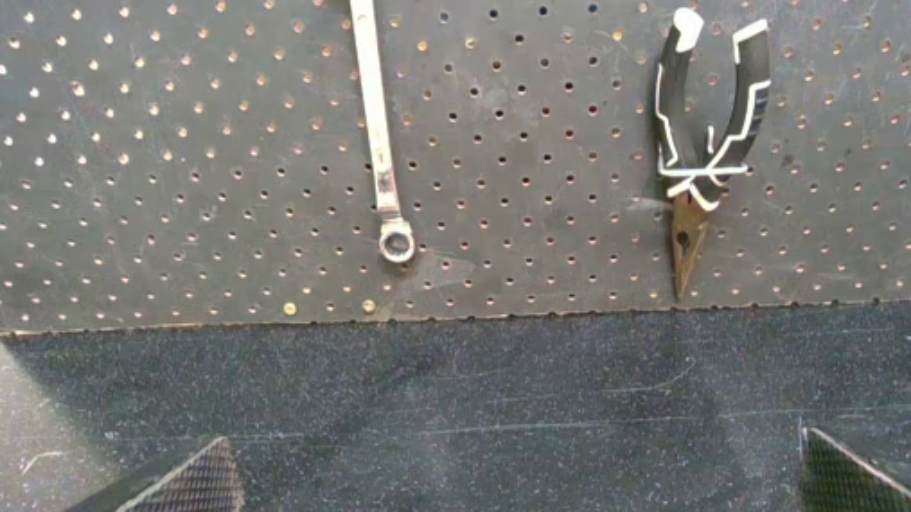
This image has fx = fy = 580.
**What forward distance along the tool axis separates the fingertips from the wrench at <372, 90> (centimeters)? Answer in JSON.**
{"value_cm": 23.8}

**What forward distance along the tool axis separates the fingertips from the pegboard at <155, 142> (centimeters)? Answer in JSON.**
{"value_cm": 24.4}

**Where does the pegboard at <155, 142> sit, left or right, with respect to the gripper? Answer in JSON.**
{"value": "left"}

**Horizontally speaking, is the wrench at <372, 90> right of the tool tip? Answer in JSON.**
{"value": false}

